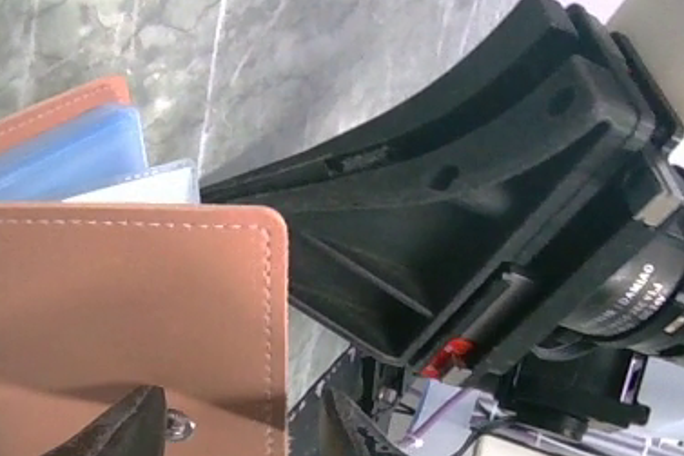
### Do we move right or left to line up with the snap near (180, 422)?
The answer is left.

